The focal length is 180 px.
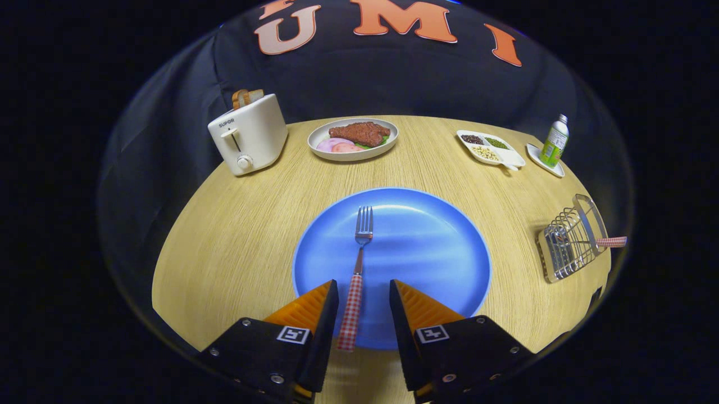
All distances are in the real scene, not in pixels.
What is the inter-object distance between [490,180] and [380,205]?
0.22 meters

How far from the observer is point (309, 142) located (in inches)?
14.23

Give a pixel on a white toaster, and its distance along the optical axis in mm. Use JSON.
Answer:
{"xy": [249, 133], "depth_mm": 273}

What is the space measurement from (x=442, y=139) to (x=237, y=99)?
0.50 metres

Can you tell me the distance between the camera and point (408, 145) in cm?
37.0

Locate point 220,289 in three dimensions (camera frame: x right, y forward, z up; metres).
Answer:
(-0.193, 0.165, -0.124)

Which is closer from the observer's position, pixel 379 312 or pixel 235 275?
pixel 379 312

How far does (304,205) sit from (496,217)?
0.940 ft

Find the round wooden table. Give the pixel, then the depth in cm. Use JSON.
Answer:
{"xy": [236, 241], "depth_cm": 22.1}

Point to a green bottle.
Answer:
(555, 141)

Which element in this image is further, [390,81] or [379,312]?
[390,81]

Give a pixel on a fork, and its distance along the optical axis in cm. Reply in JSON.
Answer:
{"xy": [358, 269], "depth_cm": 17.1}

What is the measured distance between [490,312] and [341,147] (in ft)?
1.29

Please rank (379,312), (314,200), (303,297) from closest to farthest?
1. (303,297)
2. (379,312)
3. (314,200)

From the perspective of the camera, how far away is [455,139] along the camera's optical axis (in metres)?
0.39

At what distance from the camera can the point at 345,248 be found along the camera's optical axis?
0.20 meters

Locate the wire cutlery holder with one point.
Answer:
(568, 240)

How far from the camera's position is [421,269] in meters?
0.18

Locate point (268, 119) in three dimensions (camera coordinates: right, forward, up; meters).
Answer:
(-0.203, 0.307, 0.219)

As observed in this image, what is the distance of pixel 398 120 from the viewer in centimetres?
48.8

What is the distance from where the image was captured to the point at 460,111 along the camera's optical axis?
0.54m

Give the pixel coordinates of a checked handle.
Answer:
(612,241)

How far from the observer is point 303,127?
1.673 ft
